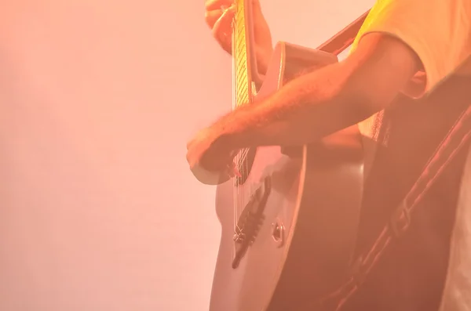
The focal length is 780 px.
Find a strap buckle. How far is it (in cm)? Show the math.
Location: (399, 220)
Edges: (396, 236), (404, 202)
Size in the image = √((404 − 396)² + (236 − 202)²) = 35 px
Actual size ≈ 5.0 cm
Depth = focal length × actual size / size in the image = 780 × 5.0 / 35 = 111.4 cm
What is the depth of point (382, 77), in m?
1.022
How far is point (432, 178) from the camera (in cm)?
107.2
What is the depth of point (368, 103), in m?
1.034
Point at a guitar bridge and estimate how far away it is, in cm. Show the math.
Location: (250, 221)
Edges: (232, 267), (268, 176)
Size in the image = √((268 − 232)² + (267 − 176)²) = 98 px
Actual size ≈ 15.3 cm
Depth = focal length × actual size / size in the image = 780 × 15.3 / 98 = 121.8 cm
